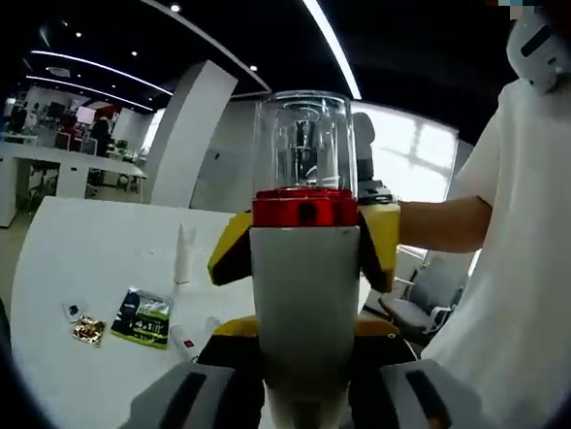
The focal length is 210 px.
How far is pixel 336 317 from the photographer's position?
0.064 m

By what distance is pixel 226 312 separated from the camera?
0.438 metres

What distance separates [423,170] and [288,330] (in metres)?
2.773

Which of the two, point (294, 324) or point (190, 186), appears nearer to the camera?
point (294, 324)

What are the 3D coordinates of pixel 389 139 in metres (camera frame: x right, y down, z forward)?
(1.364, -1.022, 2.355)

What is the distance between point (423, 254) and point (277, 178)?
2563 mm

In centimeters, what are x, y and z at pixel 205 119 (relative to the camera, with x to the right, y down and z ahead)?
(-119.9, -138.7, 262.1)

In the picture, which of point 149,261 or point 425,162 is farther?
point 425,162

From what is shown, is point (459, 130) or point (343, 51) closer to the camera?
point (343, 51)

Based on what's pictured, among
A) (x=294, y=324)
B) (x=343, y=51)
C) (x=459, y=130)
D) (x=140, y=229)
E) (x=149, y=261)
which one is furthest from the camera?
(x=459, y=130)

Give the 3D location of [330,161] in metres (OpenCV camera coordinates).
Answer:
(0.017, -0.021, 0.077)

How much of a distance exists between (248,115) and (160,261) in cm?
354.5

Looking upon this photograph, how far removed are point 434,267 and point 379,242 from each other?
217.4cm

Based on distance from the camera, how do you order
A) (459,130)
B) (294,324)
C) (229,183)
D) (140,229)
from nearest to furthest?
(294,324), (140,229), (459,130), (229,183)

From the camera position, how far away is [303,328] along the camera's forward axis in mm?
63

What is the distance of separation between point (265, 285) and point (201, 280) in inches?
21.34

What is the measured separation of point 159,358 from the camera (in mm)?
227

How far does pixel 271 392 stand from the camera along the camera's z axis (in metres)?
0.068

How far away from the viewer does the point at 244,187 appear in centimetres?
329.7

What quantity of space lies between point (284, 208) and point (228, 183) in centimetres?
357.4

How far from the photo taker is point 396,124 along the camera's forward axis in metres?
2.316

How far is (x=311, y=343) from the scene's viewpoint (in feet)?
0.206

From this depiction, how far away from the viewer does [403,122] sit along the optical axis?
7.430 ft
